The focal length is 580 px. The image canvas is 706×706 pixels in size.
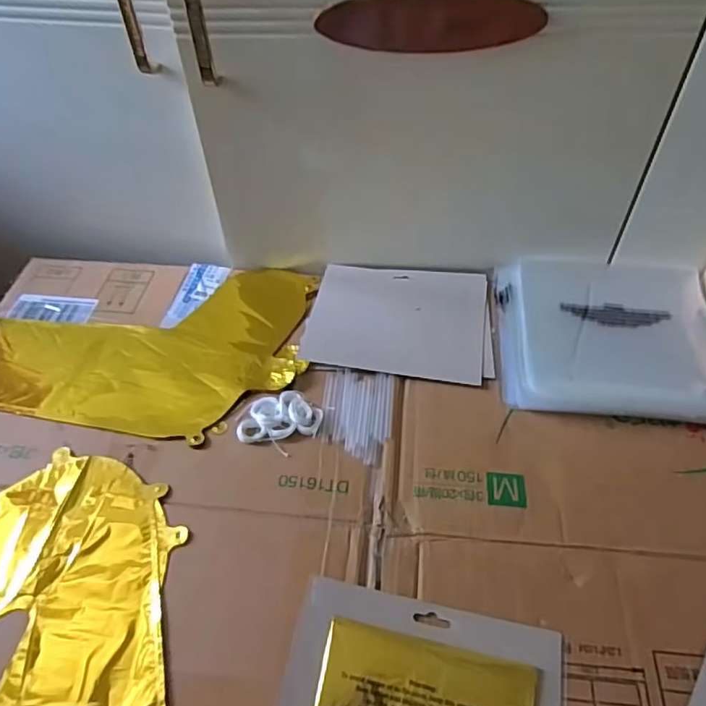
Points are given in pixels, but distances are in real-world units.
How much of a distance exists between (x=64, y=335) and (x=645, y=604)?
63.1cm

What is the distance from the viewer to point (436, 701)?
39.7cm

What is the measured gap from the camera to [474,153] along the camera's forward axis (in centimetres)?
71.5

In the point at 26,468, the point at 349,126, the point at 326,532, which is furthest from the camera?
the point at 349,126

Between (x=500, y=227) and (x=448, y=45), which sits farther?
(x=500, y=227)

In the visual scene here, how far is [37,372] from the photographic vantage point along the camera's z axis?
0.62 m

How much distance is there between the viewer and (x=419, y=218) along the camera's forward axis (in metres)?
0.75

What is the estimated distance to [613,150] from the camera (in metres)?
0.67

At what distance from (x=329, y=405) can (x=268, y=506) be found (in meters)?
0.12

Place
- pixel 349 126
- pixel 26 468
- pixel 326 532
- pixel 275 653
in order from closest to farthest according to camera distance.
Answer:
pixel 275 653 → pixel 326 532 → pixel 26 468 → pixel 349 126

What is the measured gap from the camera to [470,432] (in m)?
0.55

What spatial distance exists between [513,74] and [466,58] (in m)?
0.06

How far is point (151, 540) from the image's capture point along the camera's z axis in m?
0.48

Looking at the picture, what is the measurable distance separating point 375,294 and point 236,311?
0.534 ft

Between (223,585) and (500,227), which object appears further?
(500,227)

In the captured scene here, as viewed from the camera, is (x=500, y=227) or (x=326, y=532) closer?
(x=326, y=532)

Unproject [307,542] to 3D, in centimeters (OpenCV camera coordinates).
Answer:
(-3.9, 16.1, 48.0)

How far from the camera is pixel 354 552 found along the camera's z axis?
0.47 metres

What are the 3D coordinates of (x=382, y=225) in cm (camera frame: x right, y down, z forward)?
(3.7, -16.2, 74.8)

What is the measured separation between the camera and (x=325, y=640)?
42.0 centimetres

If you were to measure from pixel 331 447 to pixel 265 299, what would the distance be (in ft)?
0.74

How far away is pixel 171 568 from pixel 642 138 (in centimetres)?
64.5

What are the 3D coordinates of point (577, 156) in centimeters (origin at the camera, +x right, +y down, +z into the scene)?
(26.0, -22.7, 68.4)
